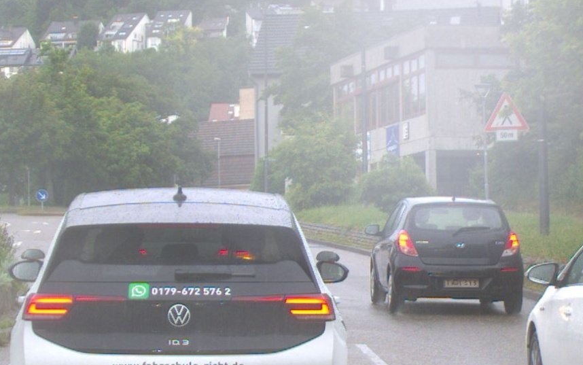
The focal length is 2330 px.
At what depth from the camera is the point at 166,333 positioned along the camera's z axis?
1131 centimetres

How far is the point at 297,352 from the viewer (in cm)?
1132

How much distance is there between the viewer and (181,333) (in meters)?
11.3

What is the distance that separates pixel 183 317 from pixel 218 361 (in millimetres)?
268

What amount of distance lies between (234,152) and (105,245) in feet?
2.66

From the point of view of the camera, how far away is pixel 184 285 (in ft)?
37.1

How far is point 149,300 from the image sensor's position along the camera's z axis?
36.9ft

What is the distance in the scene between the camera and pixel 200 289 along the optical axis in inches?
444

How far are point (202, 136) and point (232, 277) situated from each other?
69 cm

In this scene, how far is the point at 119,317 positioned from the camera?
442 inches

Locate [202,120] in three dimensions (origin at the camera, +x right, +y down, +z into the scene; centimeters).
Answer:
(-43, -30, 1129)

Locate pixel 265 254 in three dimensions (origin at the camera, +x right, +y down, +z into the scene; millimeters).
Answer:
(-127, 351, 11406)

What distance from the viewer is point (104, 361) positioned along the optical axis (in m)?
11.2

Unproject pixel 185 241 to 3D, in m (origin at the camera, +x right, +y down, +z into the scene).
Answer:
(-0.52, 0.29, 11.34)

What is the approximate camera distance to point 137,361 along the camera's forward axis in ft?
36.8
